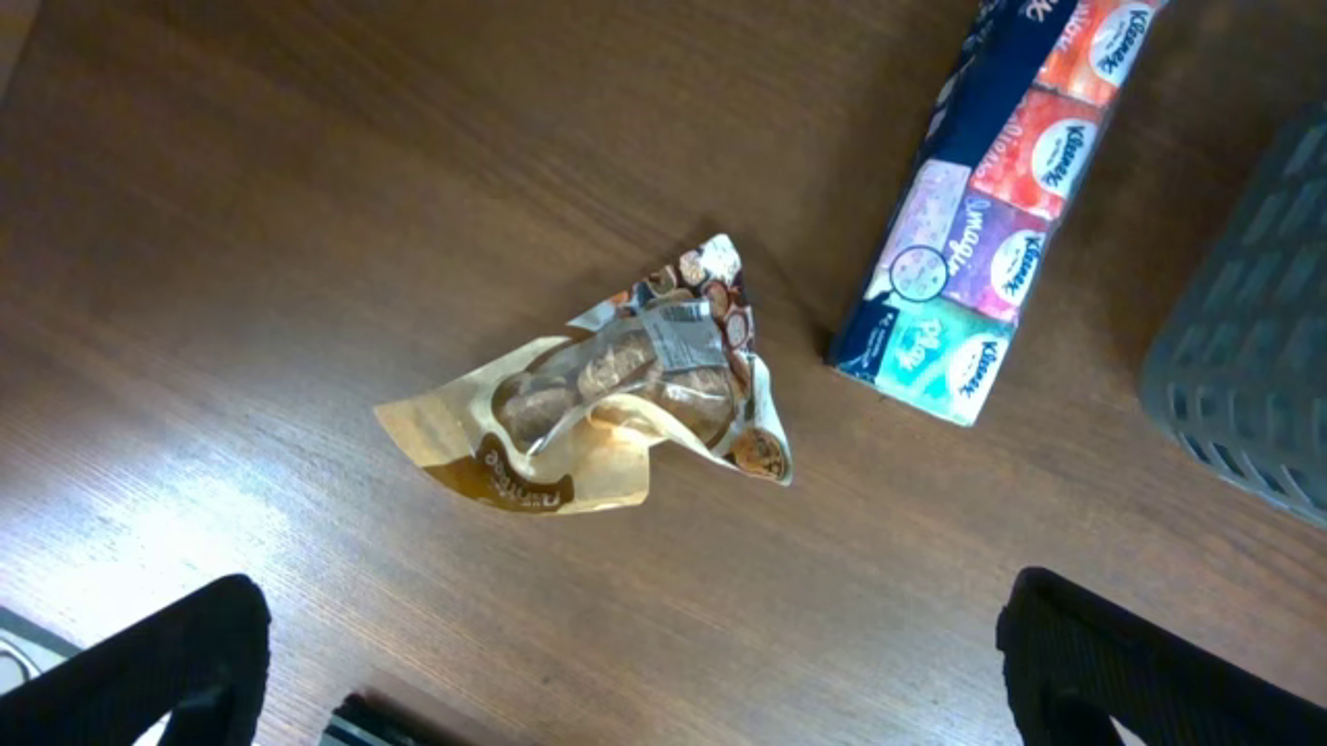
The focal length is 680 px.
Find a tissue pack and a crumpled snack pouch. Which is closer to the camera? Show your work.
Tissue pack: pixel (996, 197), depth ≈ 31.9 cm
Crumpled snack pouch: pixel (602, 405), depth ≈ 35.3 cm
Depths: 31.9 < 35.3
Closer to the camera: tissue pack
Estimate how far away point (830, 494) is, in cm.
38.9
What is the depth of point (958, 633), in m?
0.389
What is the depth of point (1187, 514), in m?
0.376
